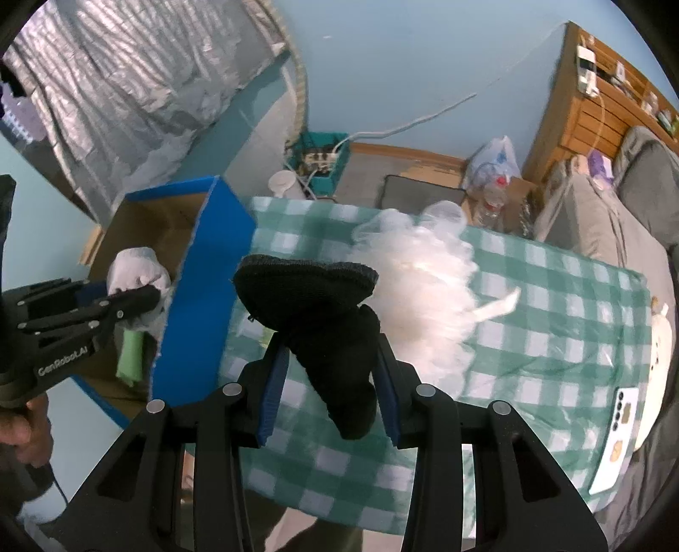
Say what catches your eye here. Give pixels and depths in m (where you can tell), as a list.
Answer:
- green checked tablecloth (552, 340)
- phone (615, 437)
- white mesh bath pouf (425, 285)
- black sock (314, 297): 0.097 m

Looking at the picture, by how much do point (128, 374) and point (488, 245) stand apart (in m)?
0.512

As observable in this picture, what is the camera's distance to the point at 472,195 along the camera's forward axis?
100.1cm

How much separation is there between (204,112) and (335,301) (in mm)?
677

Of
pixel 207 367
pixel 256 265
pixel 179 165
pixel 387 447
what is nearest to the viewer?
pixel 256 265

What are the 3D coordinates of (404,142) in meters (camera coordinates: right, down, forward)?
(0.382, -0.671, 1.175)

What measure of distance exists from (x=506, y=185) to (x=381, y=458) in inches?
38.40

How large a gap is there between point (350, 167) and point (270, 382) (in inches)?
53.97

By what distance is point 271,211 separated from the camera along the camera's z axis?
368mm

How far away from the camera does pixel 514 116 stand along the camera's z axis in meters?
0.757

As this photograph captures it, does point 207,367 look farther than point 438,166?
No

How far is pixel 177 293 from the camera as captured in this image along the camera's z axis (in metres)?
0.216

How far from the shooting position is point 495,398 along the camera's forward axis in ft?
0.711

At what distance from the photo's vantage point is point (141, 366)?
275mm

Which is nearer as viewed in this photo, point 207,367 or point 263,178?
point 207,367

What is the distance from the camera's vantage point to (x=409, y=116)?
1.014m

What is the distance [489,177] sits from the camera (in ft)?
2.900

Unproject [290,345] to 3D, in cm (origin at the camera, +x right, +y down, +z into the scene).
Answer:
(-1.6, 2.8, 10.3)
